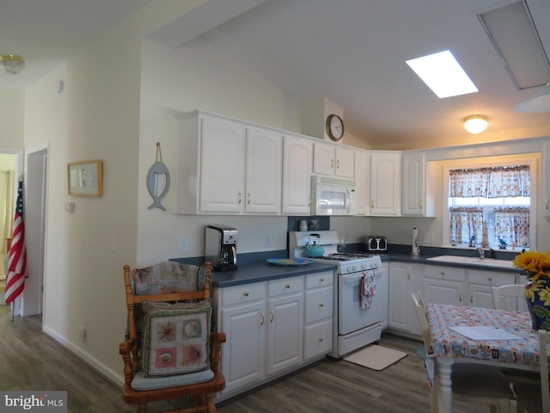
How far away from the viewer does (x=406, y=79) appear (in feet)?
11.9

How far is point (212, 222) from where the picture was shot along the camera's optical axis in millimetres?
3393

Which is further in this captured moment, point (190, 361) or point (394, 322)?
point (394, 322)

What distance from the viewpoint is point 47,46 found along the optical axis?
3473 millimetres

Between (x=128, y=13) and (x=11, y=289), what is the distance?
3.57 m

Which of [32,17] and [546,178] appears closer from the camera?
[32,17]

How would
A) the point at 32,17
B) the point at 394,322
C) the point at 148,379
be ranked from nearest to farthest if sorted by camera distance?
the point at 148,379 → the point at 32,17 → the point at 394,322

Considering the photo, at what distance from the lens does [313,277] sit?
343 centimetres

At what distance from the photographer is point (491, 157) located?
14.4 feet

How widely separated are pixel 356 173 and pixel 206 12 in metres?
2.56

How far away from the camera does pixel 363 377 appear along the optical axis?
3.29 meters

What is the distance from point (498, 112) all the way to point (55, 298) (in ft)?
16.2

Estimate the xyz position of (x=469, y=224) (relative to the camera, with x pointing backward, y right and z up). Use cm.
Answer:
(-453, 229, -21)

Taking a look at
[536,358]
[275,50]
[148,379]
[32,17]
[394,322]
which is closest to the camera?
[536,358]

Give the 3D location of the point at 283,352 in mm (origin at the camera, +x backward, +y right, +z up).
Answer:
(-3150, 67, -1191)

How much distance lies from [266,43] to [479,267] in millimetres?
2938

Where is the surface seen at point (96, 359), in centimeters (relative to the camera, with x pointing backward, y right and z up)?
(-332, -154, -131)

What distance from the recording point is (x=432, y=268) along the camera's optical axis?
4.13 m

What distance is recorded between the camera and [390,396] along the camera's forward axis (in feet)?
9.70

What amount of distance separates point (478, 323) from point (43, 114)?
183 inches

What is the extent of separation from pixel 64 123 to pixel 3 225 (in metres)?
4.45

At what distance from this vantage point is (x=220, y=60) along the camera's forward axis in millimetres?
3529

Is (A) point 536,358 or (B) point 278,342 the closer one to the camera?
(A) point 536,358
